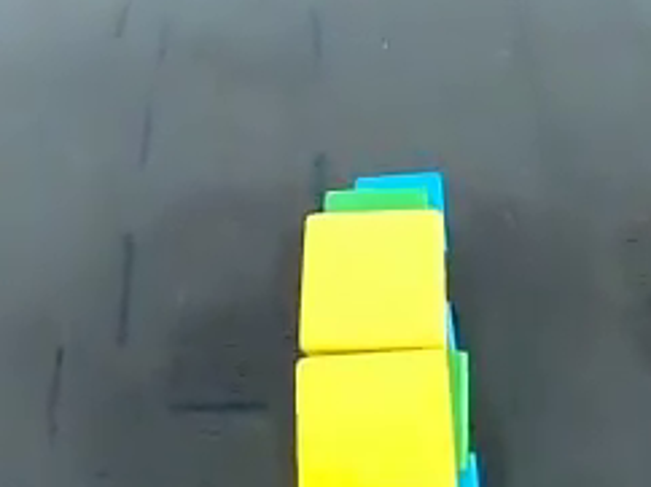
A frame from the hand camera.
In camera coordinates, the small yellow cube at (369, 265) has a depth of 4.7 inches.
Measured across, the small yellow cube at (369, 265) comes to 1.2 inches.
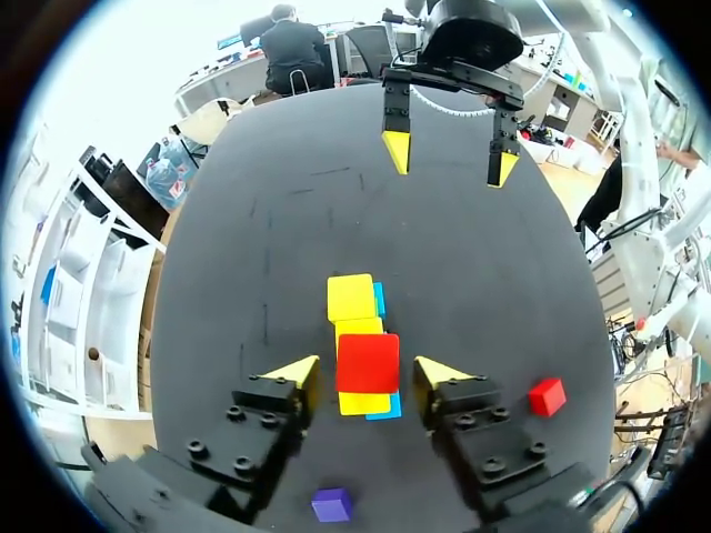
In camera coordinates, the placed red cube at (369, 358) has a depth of 4.2 inches.
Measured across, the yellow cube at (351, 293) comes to 1.2 inches.
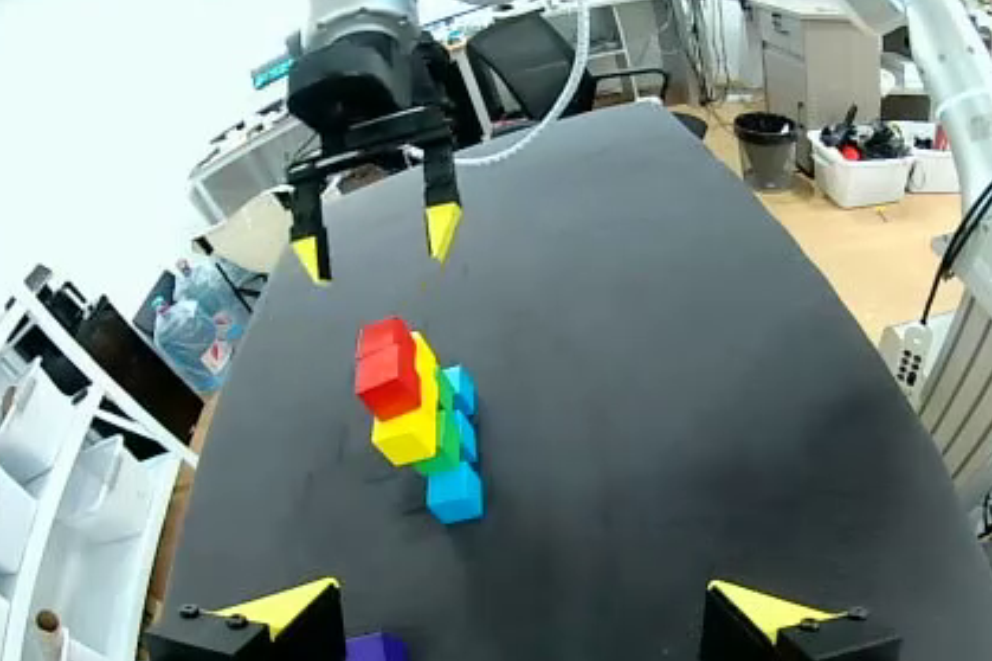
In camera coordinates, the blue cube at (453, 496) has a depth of 13.0 inches.
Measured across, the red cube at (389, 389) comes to 1.5 inches.
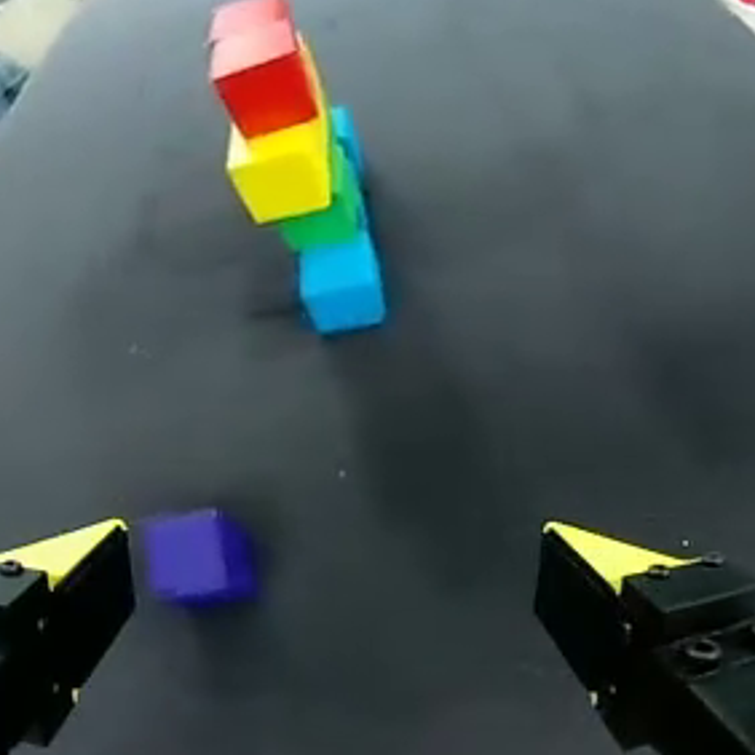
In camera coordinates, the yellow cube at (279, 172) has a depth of 7.7 inches.
